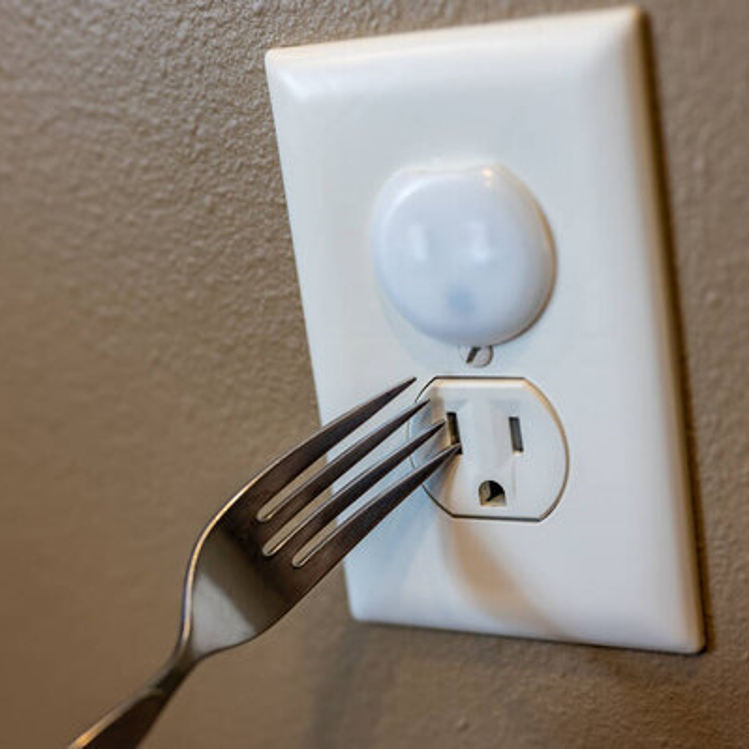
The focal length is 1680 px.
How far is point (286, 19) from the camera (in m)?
0.324
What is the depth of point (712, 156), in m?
0.292
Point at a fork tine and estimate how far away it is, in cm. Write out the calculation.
Pixel: (310, 453)
Endpoints: (231, 513), (415, 378)
Size in the image = sqrt((415 - 231)^2 + (513 - 378)^2) = 228 px
True size ≈ 4.2 cm
Depth = focal length * true size / size in the image = 1680 * 4.2 / 228 = 30.9 cm
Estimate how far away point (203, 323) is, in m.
0.365
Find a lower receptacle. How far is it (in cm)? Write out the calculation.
Pixel: (494, 447)
Endpoints: (440, 378), (545, 515)
Size in the image = sqrt((545 - 440)^2 + (515 - 378)^2) = 173 px
True size ≈ 3.3 cm
Depth = focal length * true size / size in the image = 1680 * 3.3 / 173 = 32.0 cm
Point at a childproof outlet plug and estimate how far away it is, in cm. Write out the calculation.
Pixel: (462, 252)
Endpoints: (387, 181), (532, 321)
Size in the image = sqrt((532 - 387)^2 + (321 - 181)^2) = 202 px
True size ≈ 3.7 cm
Depth = focal length * true size / size in the image = 1680 * 3.7 / 202 = 30.8 cm
